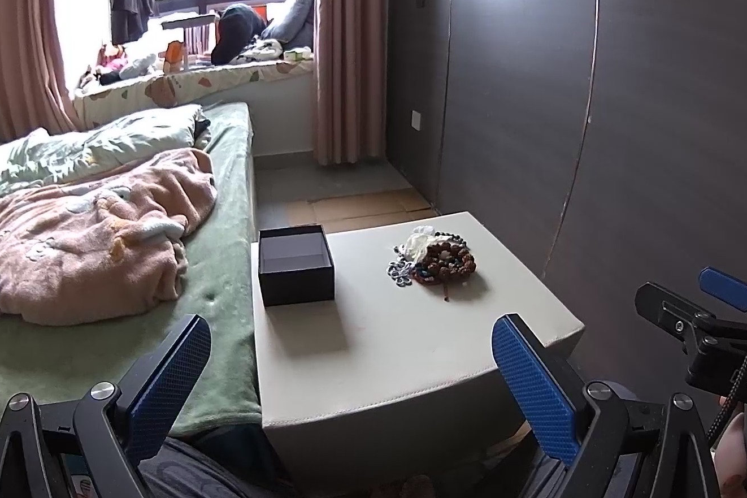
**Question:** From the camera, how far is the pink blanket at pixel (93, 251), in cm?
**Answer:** The pink blanket at pixel (93, 251) sits about 44.3 centimetres away.

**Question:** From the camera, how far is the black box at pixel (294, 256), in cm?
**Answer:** The black box at pixel (294, 256) sits about 49.9 centimetres away.

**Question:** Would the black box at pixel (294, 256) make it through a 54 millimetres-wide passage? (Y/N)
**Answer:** N

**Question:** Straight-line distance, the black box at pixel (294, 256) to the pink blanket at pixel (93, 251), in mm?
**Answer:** They're about 332 millimetres apart.

